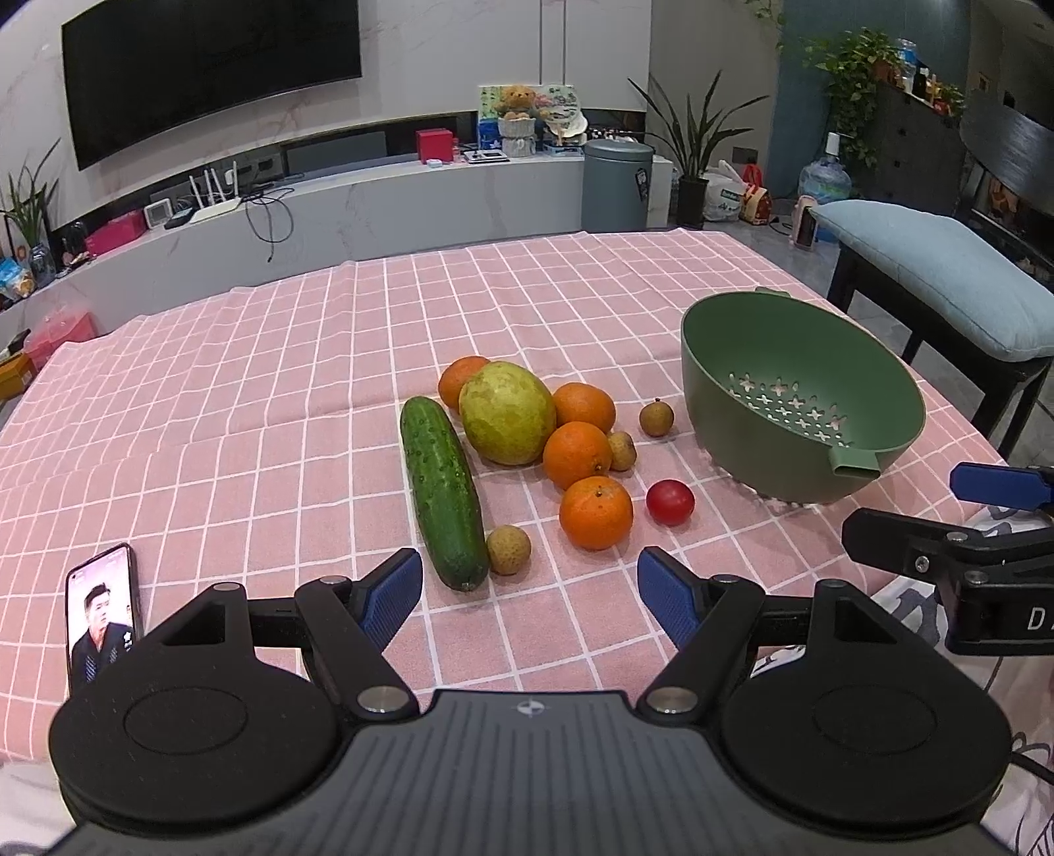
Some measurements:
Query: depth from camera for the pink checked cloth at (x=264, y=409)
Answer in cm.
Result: Around 40.1 centimetres
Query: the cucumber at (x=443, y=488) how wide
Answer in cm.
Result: Around 3.8 centimetres
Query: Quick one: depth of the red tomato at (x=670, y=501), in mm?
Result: Around 286 millimetres
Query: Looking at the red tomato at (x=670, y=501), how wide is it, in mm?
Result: Around 31 millimetres
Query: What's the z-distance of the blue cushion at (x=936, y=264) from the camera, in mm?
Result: Around 487 millimetres
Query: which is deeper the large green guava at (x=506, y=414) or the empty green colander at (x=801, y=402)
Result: The empty green colander
